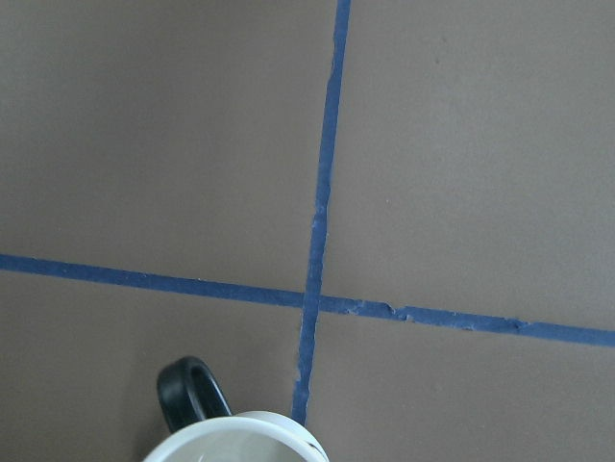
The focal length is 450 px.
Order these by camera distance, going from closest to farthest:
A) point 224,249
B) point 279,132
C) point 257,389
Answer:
point 257,389 → point 224,249 → point 279,132

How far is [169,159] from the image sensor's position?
0.308m

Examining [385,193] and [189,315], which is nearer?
[189,315]

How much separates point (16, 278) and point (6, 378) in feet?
0.201

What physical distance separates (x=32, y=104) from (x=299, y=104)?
19.3 cm

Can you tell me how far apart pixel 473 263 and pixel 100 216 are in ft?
0.806

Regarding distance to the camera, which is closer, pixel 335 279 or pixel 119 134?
pixel 335 279

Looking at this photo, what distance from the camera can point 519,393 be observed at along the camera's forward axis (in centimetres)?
26.3

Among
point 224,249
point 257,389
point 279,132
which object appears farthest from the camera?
point 279,132

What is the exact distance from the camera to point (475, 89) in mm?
321

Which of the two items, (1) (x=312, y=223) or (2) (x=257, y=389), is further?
(1) (x=312, y=223)

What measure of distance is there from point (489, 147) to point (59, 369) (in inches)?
12.32

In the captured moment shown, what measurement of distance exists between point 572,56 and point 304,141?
21.0cm

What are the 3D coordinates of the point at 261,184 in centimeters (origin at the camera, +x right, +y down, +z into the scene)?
(-3.1, -3.3, 30.2)

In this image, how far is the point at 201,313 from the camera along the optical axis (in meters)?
0.278

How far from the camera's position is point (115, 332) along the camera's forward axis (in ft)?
0.904

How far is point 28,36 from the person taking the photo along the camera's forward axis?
1.105ft

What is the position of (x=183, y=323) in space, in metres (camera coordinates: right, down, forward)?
(-0.077, 0.056, 0.277)

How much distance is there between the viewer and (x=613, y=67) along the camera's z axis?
32.5cm

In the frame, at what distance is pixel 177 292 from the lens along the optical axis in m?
0.282

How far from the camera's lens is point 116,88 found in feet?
1.062

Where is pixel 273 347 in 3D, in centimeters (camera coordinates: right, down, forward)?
(-2.1, 7.0, 27.2)

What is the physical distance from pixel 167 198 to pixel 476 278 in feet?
0.682
